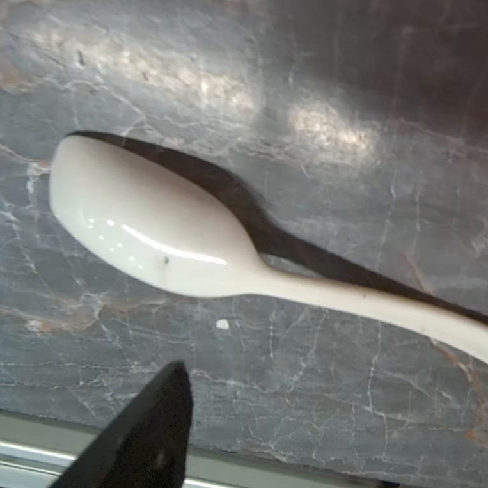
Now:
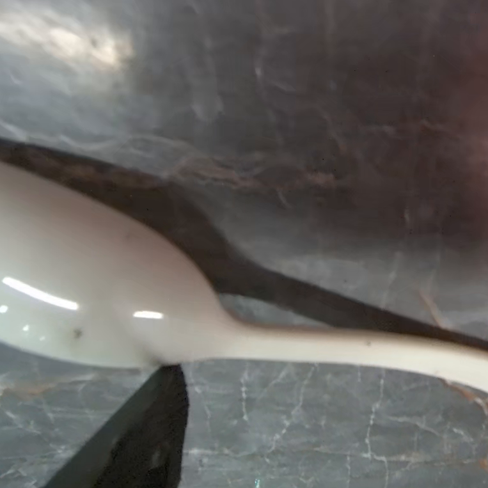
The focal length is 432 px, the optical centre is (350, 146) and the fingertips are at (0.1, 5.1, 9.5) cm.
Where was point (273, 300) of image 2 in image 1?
[295, 252]
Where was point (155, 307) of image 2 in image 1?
[213, 252]
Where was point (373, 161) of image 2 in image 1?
[367, 146]
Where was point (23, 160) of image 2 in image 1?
[141, 132]
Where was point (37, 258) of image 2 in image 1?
[144, 213]
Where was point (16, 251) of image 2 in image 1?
[132, 208]
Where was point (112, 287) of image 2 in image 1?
[187, 235]
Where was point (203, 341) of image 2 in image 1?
[243, 281]
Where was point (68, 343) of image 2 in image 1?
[155, 272]
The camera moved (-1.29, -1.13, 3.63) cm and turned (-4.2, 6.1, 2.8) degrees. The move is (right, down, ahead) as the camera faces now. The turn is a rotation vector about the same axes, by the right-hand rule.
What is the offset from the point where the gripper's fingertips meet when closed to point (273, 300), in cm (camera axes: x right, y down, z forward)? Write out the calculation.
Same point in image 1: (295, 252)
Lens distortion: small
With the camera's turn undone = (295, 252) rotated by (4.2, -6.1, -2.8) degrees = (253, 224)
Parallax in y = 224 - 300 = -76 px
Pixels from centre = 224 - 146 = 78 px
Depth = (focal length * move down - pixels from centre * move ahead) / parallax = (432 * (-1.13) - 78 * 3.63) / (-76) = (-488.16 - 283.14) / (-76) = -771.3 / (-76) = 10.1 cm
Right of the camera ≈ -1.8 cm
Down from the camera ≈ 3.4 cm
Offset = (right, down, depth) - fingertips = (-1.8, 3.4, 10.1) - (0.1, 5.1, 9.5) = (-1.9, -1.7, 0.6) cm
Would the fingertips close on that exact spot? maybe
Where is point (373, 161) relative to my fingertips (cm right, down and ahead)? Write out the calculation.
Same point in image 1: (367, 146)
Lens distortion: small
With the camera's turn undone = (367, 146) rotated by (4.2, -6.1, -2.8) degrees = (320, 115)
Parallax in x = 320 - 373 = -53 px
Pixels from centre = 320 - 350 = -30 px
Depth = (focal length * move right - pixels from centre * move ahead) / parallax = (432 * (-1.29) - (-30) * 3.63) / (-53) = (-557.28 - (-108.9)) / (-53) = -448.38 / (-53) = 8.5 cm
Right of the camera = (x - centre x) * depth / focal length = (373 - 350) * 8.5 / 432 = 0.5 cm
Down from the camera = (y - centre y) * depth / focal length = (161 - 146) * 8.5 / 432 = 0.3 cm
Offset = (right, down, depth) - fingertips = (0.5, 0.3, 8.5) - (0.1, 5.1, 9.5) = (0.4, -4.8, -1.0) cm
Would the fingertips close on that exact spot? no
